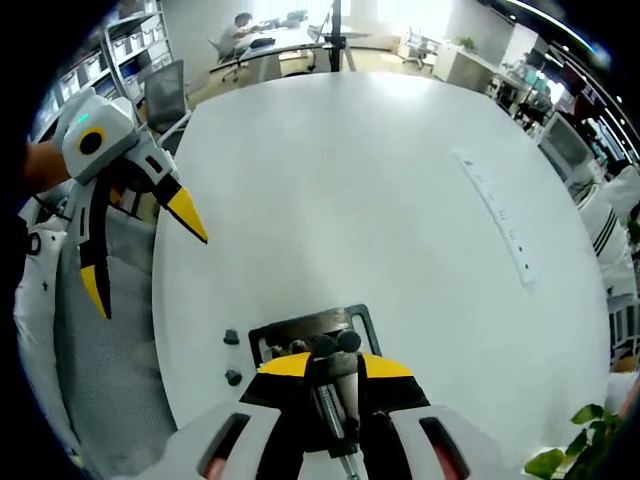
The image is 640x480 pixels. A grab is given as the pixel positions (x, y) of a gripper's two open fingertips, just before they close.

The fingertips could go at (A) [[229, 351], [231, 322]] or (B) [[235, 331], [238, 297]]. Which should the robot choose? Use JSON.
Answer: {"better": "A", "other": "finger_hits_object"}

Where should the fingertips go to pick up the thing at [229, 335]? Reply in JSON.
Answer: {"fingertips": [[233, 320], [234, 353]]}

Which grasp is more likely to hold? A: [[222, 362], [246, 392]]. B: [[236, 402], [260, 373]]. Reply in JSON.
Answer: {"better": "A", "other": "misses"}

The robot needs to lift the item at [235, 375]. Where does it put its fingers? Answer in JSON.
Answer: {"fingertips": [[227, 364], [242, 390]]}

